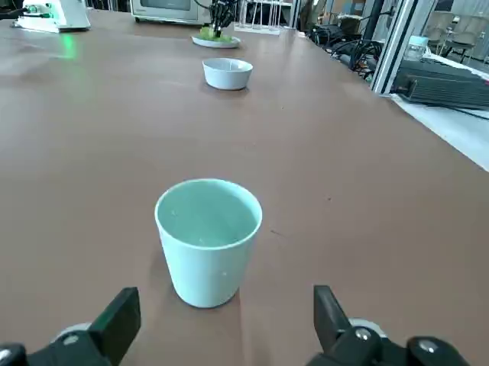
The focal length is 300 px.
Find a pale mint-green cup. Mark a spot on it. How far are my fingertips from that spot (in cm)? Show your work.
Where the fingertips would meet: pixel (229, 287), depth: about 15.6 cm
Pale mint-green cup: pixel (208, 219), depth: about 25.9 cm
Forward = object depth - fingertip depth = 25.9 - 15.6 = 10.3 cm
Right of the fingertips: about -2.4 cm
Down from the fingertips: about -2.4 cm
Straight-line distance = sqrt(forward^2 + right^2 + down^2) = sqrt(10.3^2 + (-2.4)^2 + (-2.4)^2) = 10.8 cm
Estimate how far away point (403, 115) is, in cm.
67.4
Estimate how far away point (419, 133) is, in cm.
59.5
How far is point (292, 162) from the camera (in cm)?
44.9
